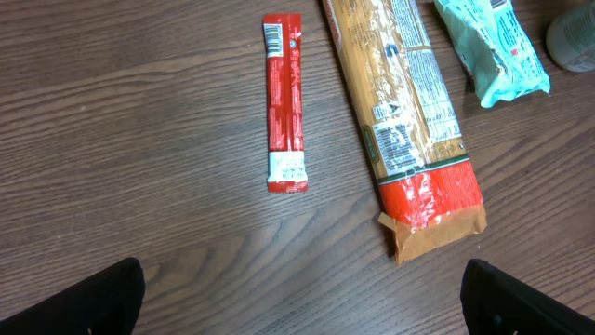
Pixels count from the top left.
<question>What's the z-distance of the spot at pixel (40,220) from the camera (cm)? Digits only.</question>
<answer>22.7</answer>
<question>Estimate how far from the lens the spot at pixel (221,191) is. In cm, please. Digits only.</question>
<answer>25.0</answer>
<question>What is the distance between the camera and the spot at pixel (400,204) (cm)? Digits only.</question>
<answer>24.7</answer>
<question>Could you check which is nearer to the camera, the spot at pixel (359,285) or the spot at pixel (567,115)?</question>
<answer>spot at pixel (359,285)</answer>
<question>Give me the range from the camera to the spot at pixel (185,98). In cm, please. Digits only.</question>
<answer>25.4</answer>
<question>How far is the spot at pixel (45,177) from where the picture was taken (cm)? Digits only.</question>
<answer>23.1</answer>
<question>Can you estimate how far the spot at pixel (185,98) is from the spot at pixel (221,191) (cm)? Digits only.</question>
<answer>8.4</answer>
